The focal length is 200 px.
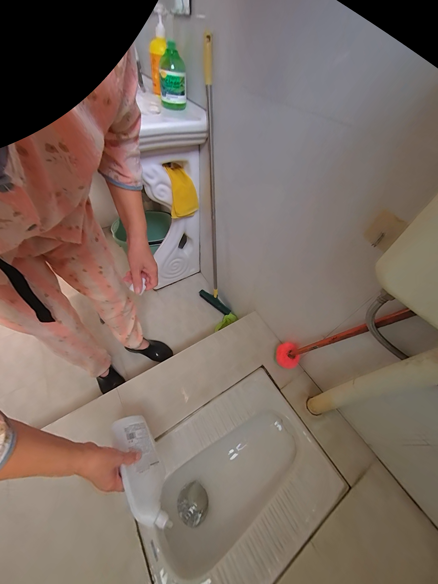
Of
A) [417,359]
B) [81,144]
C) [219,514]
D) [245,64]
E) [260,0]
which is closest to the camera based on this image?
[81,144]

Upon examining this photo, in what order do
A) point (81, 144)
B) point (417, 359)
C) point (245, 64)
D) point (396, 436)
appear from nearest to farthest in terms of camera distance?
point (81, 144) → point (417, 359) → point (245, 64) → point (396, 436)

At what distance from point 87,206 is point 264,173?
464 millimetres

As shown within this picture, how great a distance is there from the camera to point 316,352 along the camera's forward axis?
28.81 inches

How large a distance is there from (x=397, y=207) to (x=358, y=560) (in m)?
0.81

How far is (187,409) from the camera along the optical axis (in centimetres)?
66.9

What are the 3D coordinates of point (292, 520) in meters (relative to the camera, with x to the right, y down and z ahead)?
(0.194, 0.599, 0.527)

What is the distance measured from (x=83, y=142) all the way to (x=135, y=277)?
264mm

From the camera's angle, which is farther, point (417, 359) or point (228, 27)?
point (228, 27)

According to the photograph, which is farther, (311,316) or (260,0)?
(311,316)

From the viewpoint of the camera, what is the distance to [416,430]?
48.1 cm

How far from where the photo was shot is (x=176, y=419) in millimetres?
637

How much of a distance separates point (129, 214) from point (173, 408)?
607 millimetres

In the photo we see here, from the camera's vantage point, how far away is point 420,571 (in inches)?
18.89

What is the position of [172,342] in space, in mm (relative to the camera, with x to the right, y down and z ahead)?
(-239, 258, 1034)

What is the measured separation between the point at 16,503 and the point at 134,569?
33.6 centimetres

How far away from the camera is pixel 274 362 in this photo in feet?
2.47

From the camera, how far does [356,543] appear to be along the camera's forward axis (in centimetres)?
50.6

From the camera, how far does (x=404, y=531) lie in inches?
20.47

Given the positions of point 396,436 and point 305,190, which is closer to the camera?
point 305,190

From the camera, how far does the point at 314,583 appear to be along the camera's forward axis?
465 millimetres

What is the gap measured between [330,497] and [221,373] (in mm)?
443

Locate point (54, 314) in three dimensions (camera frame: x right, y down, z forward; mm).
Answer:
(-425, 57, 519)
